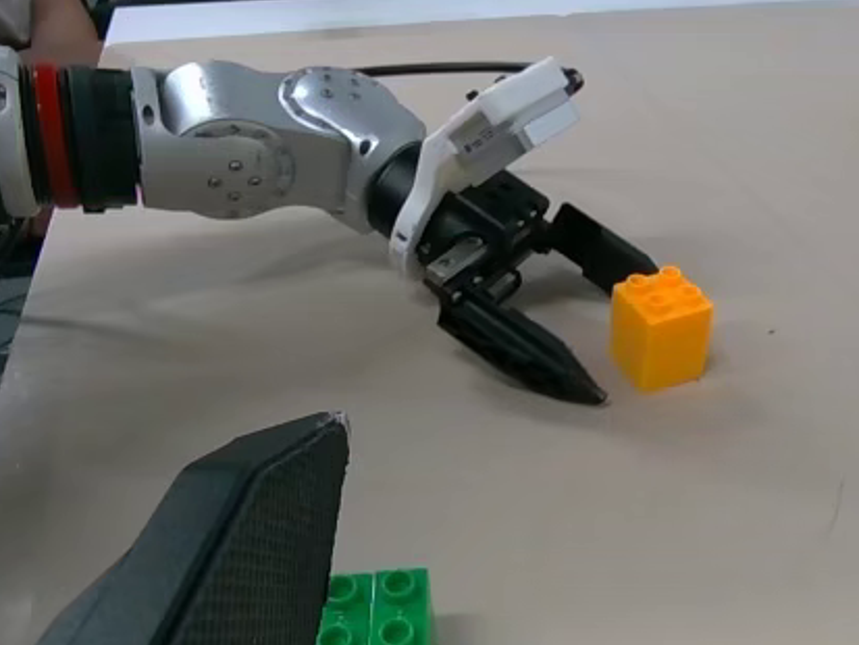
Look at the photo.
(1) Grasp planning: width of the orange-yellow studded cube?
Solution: roughly 4.0 centimetres
